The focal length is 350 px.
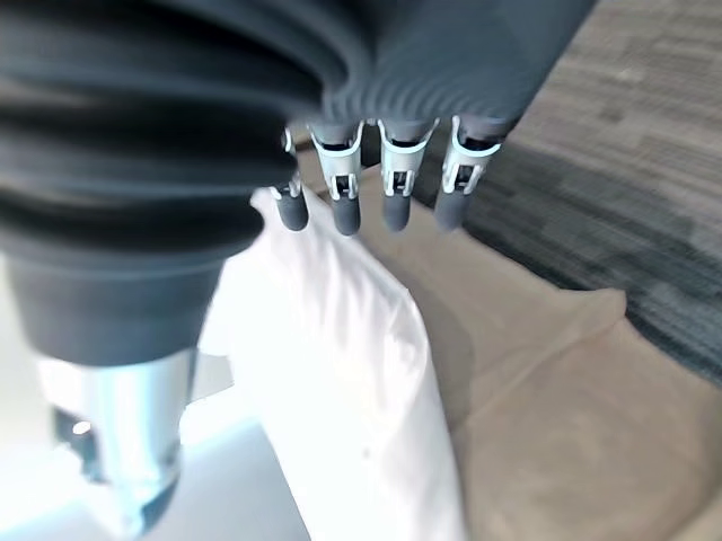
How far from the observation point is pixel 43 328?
69 mm

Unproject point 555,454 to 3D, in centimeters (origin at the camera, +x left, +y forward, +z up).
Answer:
(-21.2, 35.4, -16.7)

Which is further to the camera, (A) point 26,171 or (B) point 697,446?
(B) point 697,446

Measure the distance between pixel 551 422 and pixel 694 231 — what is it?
0.382 metres

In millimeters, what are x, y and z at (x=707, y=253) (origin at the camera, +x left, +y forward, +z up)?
(-517, 495, 50)

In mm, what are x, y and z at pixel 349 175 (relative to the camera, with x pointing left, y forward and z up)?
(-2, 154, 49)

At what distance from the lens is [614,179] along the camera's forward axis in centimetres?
56.7

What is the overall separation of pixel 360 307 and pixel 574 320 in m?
0.269

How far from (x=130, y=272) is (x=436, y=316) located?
0.426 meters

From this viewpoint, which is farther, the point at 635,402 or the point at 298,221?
the point at 635,402

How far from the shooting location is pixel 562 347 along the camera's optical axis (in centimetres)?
42.3

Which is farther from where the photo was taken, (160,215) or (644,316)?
(644,316)

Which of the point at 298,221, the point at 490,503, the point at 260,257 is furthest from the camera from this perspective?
the point at 260,257

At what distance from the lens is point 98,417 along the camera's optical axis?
3.60 inches

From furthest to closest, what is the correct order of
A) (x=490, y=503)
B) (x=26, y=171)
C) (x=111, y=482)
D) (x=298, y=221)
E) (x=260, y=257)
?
(x=260, y=257)
(x=490, y=503)
(x=298, y=221)
(x=111, y=482)
(x=26, y=171)

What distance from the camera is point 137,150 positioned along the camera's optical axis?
0.050 metres

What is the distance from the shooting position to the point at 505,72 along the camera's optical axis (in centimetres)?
7.2

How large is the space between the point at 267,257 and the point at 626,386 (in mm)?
465

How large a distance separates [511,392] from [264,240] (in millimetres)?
376

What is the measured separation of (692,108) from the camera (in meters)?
0.467

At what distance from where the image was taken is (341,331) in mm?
413

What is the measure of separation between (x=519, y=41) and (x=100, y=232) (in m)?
0.080

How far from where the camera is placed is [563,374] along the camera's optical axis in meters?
0.404
